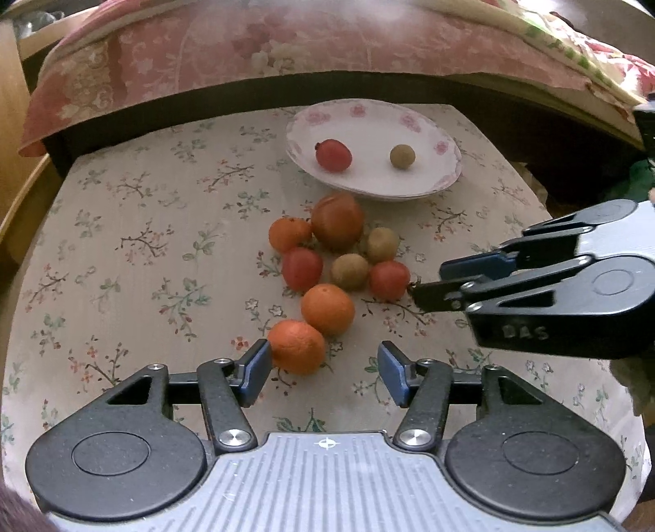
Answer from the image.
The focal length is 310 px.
- the point at (305, 63) depth value: 12.6 inches
- the point at (324, 167) depth value: 11.2 inches
- the point at (170, 371) depth value: 7.1 inches
- the point at (282, 386) depth value: 7.2 inches
